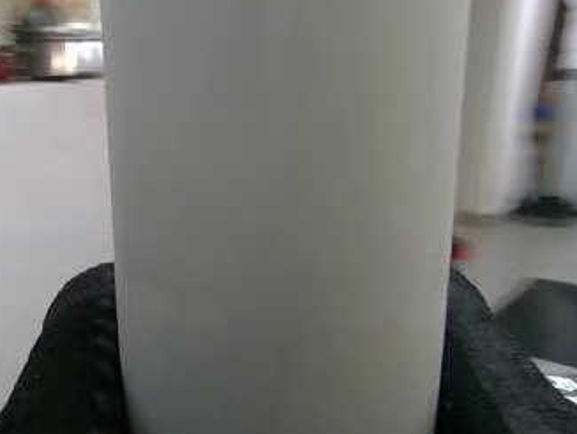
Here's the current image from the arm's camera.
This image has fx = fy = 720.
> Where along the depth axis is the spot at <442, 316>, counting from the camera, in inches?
Approx. 2.6 in
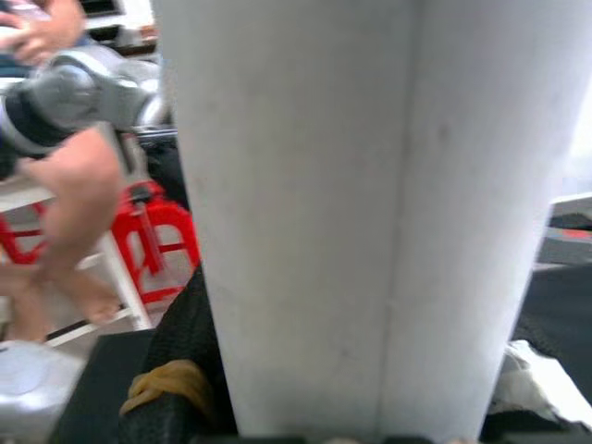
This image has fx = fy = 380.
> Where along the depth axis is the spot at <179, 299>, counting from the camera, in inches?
Approx. 3.1 in
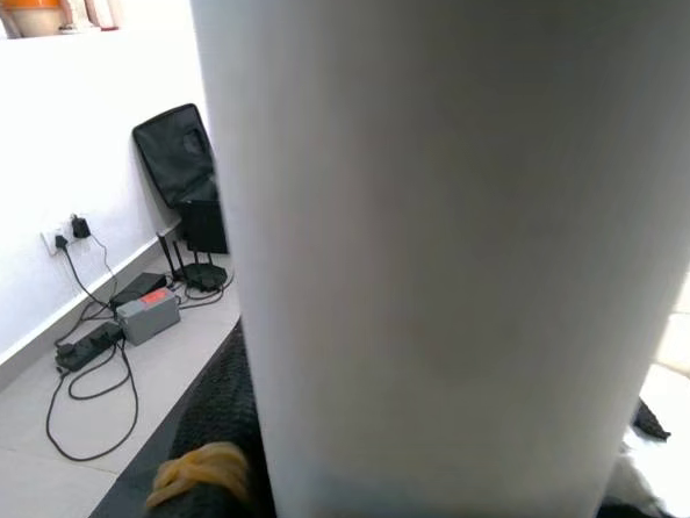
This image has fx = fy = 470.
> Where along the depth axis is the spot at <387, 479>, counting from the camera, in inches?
Approx. 2.4 in
